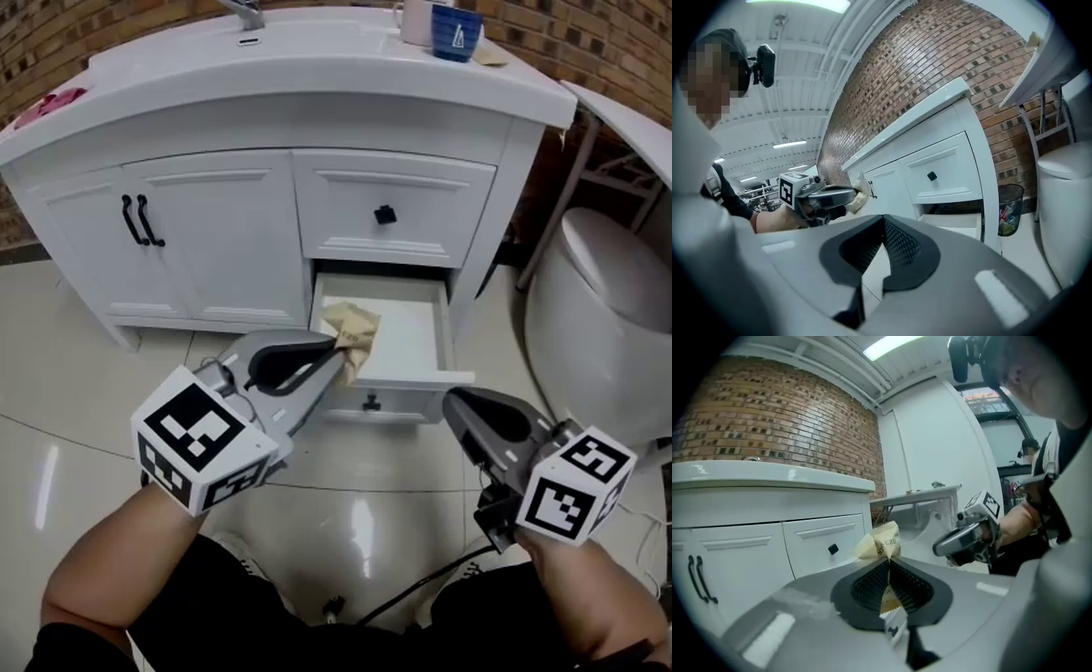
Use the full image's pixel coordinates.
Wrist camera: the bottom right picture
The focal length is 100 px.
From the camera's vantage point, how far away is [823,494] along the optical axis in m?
0.302

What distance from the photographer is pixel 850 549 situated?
1.182 ft

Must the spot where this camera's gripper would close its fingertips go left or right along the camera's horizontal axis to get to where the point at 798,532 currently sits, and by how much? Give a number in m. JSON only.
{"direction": "left", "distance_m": 0.250}

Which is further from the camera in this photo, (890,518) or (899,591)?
(890,518)

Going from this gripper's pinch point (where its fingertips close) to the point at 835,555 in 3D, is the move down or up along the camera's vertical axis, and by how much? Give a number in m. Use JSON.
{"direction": "down", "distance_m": 0.122}

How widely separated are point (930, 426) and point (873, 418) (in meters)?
0.983

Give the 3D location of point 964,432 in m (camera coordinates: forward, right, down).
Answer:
(0.869, 1.014, -0.913)

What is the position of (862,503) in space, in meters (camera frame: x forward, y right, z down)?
(0.433, -0.096, -0.007)

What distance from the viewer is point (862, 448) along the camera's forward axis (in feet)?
3.627

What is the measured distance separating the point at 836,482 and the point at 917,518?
108.6 centimetres

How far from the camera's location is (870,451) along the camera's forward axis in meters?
1.233

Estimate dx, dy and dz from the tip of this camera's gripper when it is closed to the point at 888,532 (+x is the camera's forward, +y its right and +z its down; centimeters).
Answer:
(0.2, -0.3, -2.2)

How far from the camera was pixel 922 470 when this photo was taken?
118.6cm

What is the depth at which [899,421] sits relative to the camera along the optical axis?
129.3 cm

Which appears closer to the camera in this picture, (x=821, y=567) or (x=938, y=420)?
(x=821, y=567)

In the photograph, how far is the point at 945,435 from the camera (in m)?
0.997

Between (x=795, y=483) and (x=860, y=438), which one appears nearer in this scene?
(x=795, y=483)

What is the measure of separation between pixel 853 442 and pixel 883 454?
571 mm

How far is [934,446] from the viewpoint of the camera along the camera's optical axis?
42.70 inches

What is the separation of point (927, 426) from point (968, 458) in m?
0.703

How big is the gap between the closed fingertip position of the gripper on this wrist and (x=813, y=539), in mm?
272

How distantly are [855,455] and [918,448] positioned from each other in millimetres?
822

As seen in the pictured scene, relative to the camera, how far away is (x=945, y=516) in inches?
26.95

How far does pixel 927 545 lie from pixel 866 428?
161.0 centimetres

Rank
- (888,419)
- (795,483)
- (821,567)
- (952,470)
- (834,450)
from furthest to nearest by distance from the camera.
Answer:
(888,419), (952,470), (834,450), (821,567), (795,483)

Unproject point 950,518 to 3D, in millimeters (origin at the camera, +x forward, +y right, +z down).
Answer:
(702, 528, 103)

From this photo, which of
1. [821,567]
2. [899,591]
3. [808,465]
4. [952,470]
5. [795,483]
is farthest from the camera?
[952,470]
